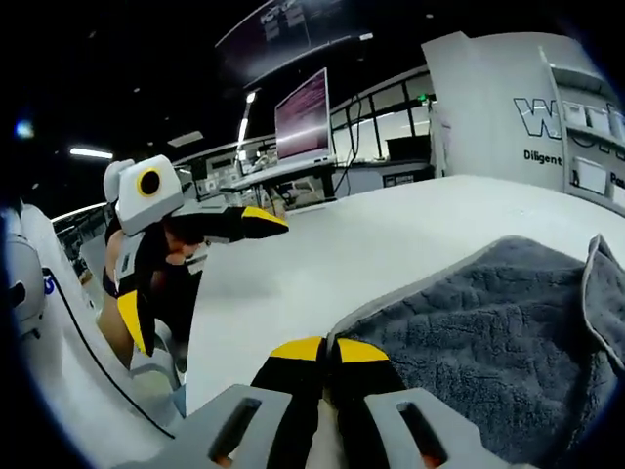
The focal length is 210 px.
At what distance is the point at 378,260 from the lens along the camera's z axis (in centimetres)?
24.3

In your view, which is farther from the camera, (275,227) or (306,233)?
(306,233)

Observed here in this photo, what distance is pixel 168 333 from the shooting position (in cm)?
46.5

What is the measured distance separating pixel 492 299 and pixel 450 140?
2.770 metres

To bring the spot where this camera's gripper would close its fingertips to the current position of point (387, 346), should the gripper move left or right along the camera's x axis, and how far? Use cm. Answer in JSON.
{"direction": "right", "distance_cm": 2.8}

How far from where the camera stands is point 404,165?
2.154 metres

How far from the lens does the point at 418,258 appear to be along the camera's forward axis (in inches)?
8.94

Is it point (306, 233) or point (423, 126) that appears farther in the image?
point (423, 126)

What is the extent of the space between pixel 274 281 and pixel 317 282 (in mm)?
53

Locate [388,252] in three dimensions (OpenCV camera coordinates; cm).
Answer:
(8.0, 1.1, 25.6)

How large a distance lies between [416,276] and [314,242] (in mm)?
176

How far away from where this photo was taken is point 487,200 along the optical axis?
0.399 m

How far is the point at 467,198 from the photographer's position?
44.0cm

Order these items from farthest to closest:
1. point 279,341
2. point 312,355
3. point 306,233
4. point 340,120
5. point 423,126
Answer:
1. point 340,120
2. point 423,126
3. point 306,233
4. point 279,341
5. point 312,355

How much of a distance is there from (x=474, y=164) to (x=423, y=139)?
1.193 meters

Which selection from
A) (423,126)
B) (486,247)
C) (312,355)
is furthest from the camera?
(423,126)

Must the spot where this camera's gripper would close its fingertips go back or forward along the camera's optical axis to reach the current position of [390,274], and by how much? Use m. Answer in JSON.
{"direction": "forward", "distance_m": 0.082}

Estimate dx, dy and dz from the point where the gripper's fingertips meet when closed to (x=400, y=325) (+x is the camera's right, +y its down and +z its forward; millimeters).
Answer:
(41, 1, 1)

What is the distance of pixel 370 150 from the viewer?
14.819 feet

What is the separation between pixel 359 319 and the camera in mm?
135

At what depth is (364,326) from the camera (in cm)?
12.9

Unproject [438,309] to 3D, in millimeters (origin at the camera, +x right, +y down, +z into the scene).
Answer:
(85, 49, 134)

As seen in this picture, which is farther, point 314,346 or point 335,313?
point 335,313

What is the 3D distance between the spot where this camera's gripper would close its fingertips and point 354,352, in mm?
40

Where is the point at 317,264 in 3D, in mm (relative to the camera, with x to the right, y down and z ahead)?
(-9, 25, 261)

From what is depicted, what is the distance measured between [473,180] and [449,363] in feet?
3.105

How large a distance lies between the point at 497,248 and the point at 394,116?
437.8cm
